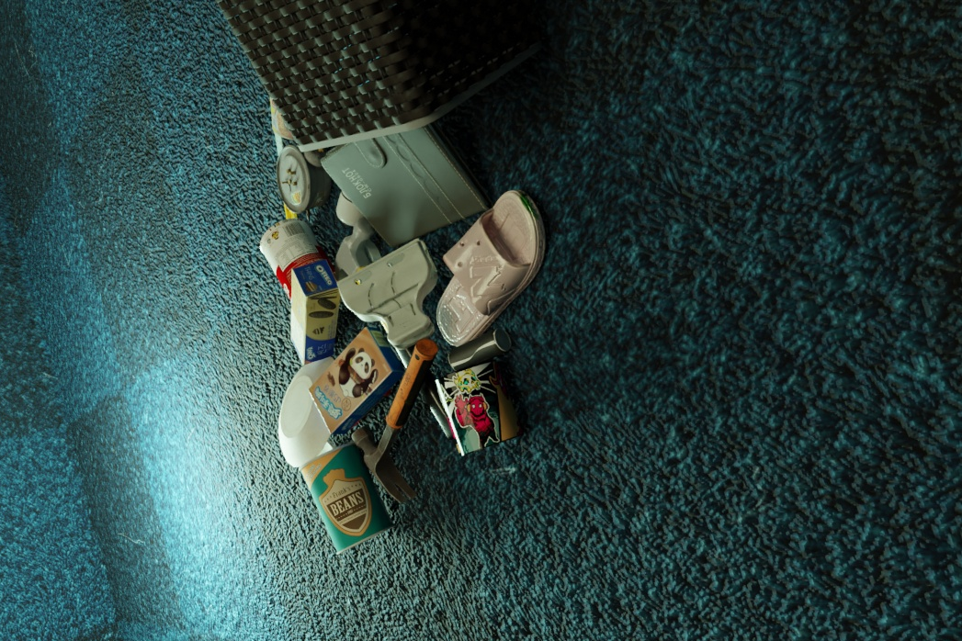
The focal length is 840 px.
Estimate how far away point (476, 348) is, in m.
1.032
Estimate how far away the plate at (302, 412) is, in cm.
137.2
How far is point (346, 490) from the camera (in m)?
1.259
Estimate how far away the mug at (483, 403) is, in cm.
105.7
